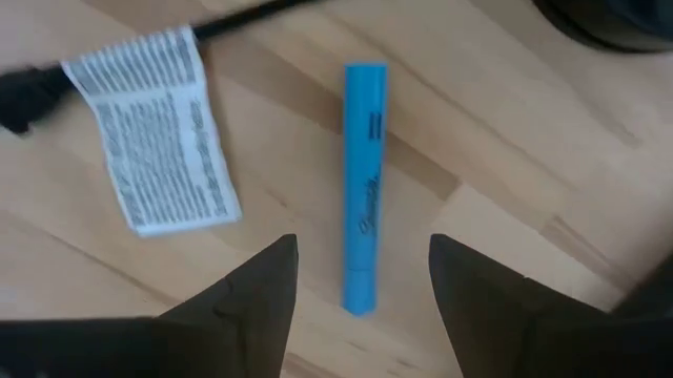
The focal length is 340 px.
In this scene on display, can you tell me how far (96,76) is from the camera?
0.463 feet

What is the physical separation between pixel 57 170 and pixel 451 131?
0.187 m

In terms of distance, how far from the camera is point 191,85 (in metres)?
0.145

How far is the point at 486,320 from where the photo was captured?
0.074m

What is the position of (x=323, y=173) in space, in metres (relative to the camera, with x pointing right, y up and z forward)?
(-0.005, 0.009, 0.162)

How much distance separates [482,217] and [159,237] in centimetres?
16.3

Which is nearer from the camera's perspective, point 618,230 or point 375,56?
point 375,56

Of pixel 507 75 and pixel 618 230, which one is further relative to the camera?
pixel 618 230

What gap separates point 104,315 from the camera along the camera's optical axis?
184 millimetres

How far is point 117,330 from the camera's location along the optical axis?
34 mm

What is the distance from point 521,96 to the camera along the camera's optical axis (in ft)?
0.501

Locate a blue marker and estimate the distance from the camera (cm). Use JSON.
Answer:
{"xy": [364, 188], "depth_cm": 15.1}

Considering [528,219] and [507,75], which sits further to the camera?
[528,219]

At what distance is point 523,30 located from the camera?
0.145m

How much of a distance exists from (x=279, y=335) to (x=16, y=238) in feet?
0.569

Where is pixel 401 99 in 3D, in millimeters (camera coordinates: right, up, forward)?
(30, 42, 153)

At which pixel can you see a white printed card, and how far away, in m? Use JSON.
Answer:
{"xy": [163, 131], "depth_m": 0.151}

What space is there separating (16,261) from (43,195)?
0.140 ft

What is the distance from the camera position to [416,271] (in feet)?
0.585
